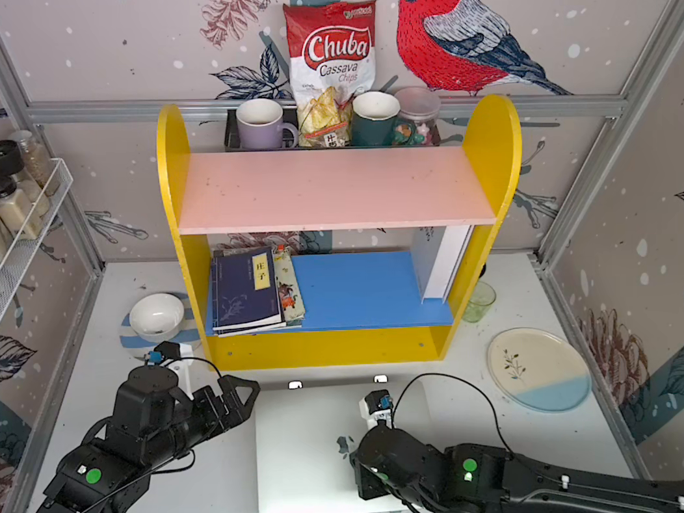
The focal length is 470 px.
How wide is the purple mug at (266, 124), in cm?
10.1
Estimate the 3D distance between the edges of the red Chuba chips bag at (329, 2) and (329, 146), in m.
0.23
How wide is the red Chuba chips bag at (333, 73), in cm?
17.3
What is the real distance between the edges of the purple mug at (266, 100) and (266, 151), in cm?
9.4
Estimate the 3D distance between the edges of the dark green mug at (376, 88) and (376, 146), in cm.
10.5
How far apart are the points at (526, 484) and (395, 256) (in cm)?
59.2
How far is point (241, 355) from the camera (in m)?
1.02
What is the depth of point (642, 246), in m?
0.93
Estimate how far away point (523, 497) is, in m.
0.50
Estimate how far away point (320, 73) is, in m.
0.81
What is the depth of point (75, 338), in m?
1.15
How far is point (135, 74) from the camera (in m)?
0.92
